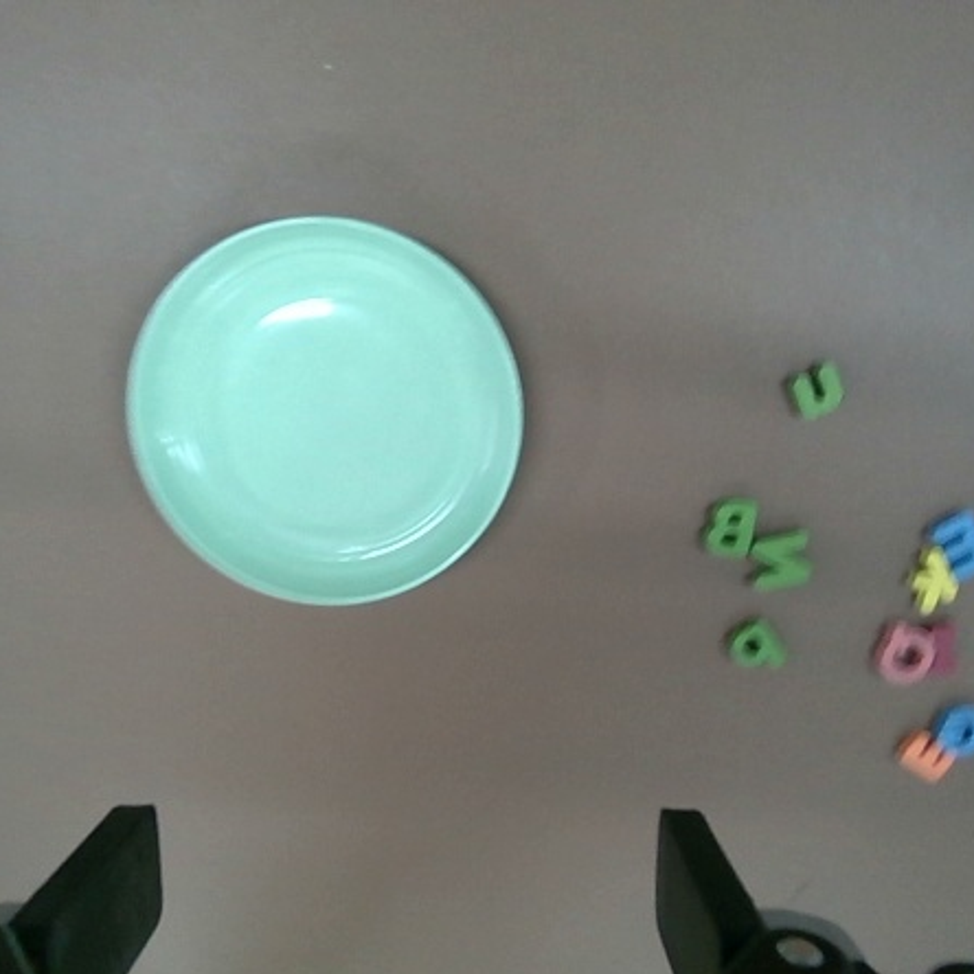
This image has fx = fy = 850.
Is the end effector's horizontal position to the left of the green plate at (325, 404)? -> Nope.
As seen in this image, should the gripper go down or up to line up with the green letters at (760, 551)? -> Up.
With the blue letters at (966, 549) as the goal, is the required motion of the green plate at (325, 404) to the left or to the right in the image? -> Right.
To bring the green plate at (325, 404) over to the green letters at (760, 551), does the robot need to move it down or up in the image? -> Down.
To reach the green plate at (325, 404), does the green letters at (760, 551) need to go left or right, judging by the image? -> Left.
